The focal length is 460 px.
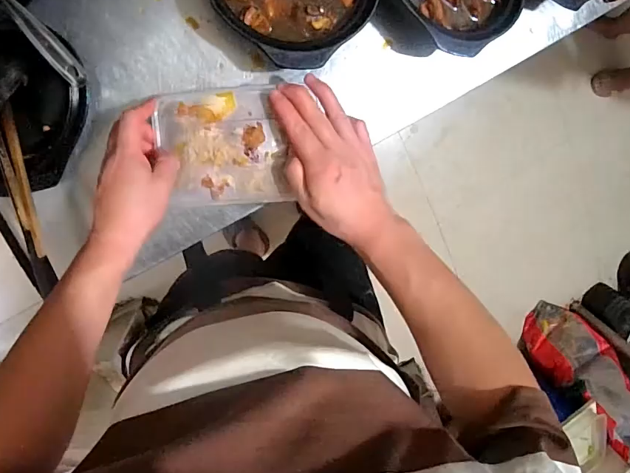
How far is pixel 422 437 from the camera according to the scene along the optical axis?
1.016ft

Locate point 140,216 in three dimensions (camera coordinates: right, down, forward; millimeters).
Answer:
(-144, -17, 356)

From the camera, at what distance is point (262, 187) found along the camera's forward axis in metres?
0.435

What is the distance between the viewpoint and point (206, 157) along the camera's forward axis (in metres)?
0.420

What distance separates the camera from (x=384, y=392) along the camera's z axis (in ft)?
1.081

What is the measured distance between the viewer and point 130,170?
35.2 centimetres

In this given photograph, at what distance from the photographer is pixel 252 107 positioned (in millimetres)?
416

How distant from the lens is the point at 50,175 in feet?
1.379

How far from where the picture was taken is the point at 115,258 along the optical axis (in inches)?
13.40

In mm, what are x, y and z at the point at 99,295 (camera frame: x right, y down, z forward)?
(-169, 48, 329)

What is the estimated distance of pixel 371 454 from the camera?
0.939 ft
